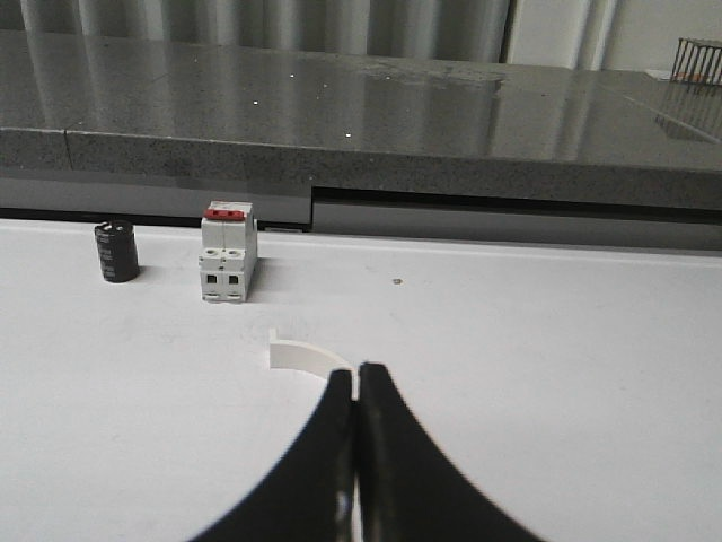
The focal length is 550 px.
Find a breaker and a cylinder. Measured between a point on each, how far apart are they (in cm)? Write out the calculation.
Breaker: at (227, 260), depth ≈ 44.6 cm
Cylinder: at (114, 236), depth ≈ 46.2 cm
Offset across the image ≈ 9.8 cm
Depth offset = 46.2 - 44.6 = 1.6 cm
Straight-line distance = √(offset across the image² + depth offset²) = √(9.8² + 1.6²) = 9.9 cm
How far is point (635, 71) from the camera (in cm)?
116.3
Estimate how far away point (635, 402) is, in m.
0.392
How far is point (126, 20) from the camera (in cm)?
109.6
